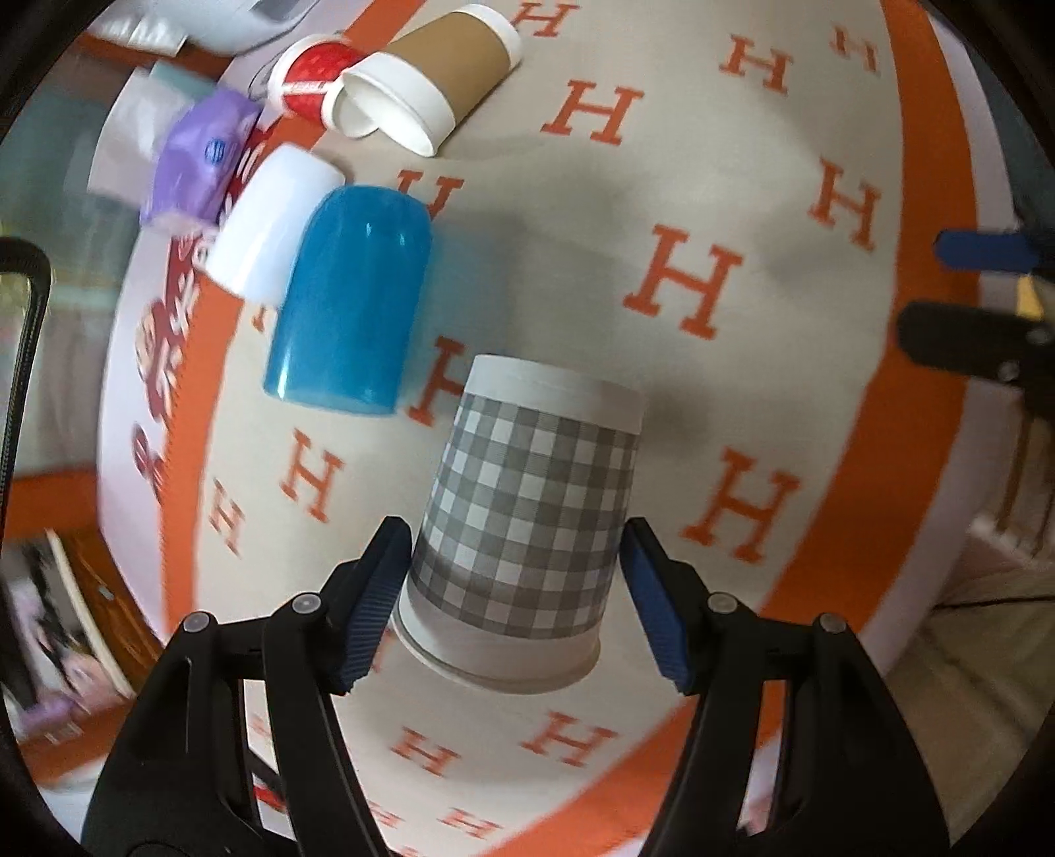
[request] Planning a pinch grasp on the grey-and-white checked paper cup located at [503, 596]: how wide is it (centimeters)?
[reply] 5.5 centimetres.
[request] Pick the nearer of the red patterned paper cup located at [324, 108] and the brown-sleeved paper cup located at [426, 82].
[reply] The brown-sleeved paper cup.
